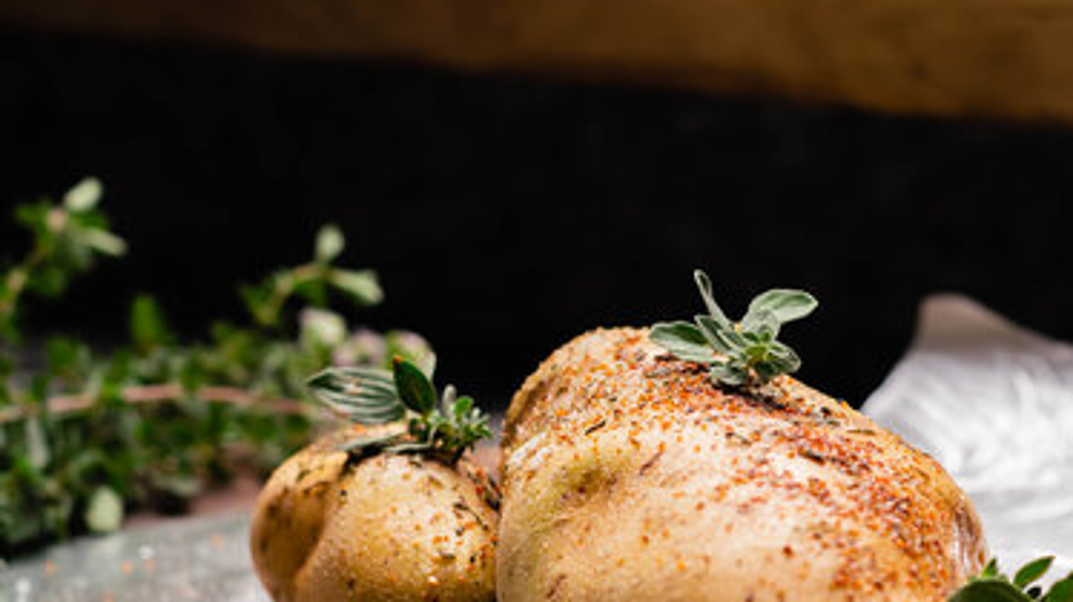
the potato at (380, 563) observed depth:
17 inches
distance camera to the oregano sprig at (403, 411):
18 inches
